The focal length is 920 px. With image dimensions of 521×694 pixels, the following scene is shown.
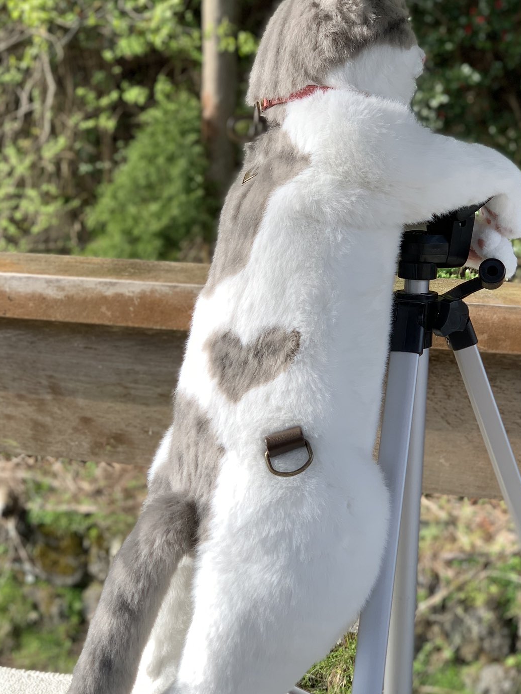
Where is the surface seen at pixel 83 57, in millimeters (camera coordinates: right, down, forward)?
(-1170, -1921, 6168)

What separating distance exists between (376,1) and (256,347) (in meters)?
0.40

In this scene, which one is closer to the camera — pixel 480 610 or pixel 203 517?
pixel 203 517

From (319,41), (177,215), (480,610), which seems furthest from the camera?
(177,215)

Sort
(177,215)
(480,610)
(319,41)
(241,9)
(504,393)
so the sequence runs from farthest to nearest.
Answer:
(241,9), (177,215), (480,610), (504,393), (319,41)

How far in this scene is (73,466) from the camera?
11.3ft

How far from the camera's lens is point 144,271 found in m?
1.56

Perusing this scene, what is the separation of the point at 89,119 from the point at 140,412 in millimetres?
5013

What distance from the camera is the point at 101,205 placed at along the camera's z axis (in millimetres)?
5410

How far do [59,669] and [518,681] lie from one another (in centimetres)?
147

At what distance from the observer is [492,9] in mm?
5733

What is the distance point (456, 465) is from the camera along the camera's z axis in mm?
1471

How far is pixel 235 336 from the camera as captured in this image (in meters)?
1.02

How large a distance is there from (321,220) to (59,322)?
0.70 m

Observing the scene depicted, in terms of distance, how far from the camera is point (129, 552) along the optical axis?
1049 millimetres

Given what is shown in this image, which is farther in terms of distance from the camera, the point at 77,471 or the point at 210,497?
the point at 77,471

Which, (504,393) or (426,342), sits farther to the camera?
(504,393)

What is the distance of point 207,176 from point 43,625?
3.32m

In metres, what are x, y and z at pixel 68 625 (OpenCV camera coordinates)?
(-0.67, 0.97, 3.24)

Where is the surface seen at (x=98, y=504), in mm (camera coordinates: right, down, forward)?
(-599, 582, 3441)

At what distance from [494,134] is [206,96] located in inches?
72.1

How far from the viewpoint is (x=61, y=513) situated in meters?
3.46

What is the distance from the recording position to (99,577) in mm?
3374
